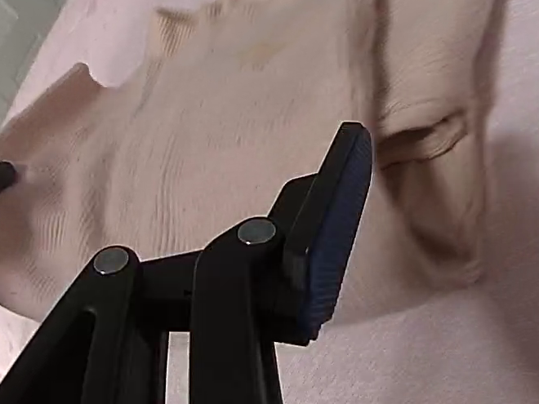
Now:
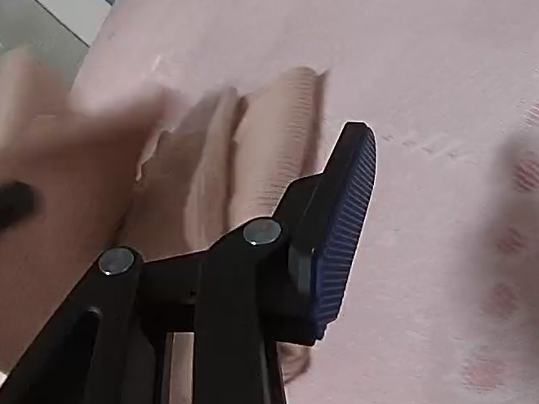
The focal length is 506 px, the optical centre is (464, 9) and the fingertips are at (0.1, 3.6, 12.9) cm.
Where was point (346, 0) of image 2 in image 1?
out of view
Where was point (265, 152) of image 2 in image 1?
out of view
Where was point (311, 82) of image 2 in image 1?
out of view
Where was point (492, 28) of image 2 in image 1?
out of view
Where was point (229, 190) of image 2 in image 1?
[383, 29]
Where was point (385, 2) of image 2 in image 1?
out of view
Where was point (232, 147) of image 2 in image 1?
out of view
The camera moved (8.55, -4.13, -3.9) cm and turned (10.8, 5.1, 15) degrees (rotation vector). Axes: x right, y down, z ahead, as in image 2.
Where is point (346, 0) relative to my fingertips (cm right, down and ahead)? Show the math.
Match in image 1: out of view, so can't triangulate
Estimated depth ≈ 37.4 cm
Right of the camera = (x - centre x) * depth / focal length = (346 - 464) * 37.4 / 506 = -8.7 cm
Down from the camera = (y - centre y) * depth / focal length = (0 - 9) * 37.4 / 506 = -0.7 cm
Offset = (right, down, depth) - fingertips = (-8.7, -0.7, 37.4) - (0.1, 3.6, 12.9) = (-8.8, -4.3, 24.5) cm
Is that point where the fingertips would close? no
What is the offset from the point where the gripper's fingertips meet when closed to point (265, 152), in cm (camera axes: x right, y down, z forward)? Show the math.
Match in image 1: out of view, so can't triangulate
Estimated depth ≈ 25.7 cm
Right of the camera ≈ -11.0 cm
Down from the camera ≈ 7.9 cm
Offset = (right, down, depth) - fingertips = (-11.0, 7.9, 25.7) - (0.1, 3.6, 12.9) = (-11.1, 4.3, 12.8) cm
Is that point where the fingertips would close? no
